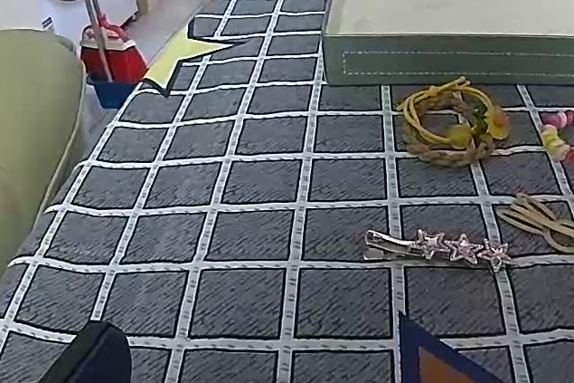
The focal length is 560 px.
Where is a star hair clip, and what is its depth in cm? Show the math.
Position in the image: (427, 247)
Opposite edges: (365, 241), (510, 255)
Size in the image = √((510 - 365)² + (255 - 241)²) = 146 px
Real size ≈ 6.2 cm
Depth = focal length · real size / size in the image = 560 · 6.2 / 146 = 23.8 cm
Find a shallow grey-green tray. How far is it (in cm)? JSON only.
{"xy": [422, 14], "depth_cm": 42.7}
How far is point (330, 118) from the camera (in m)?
0.320
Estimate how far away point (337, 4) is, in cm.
41.4
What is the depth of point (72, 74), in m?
0.596
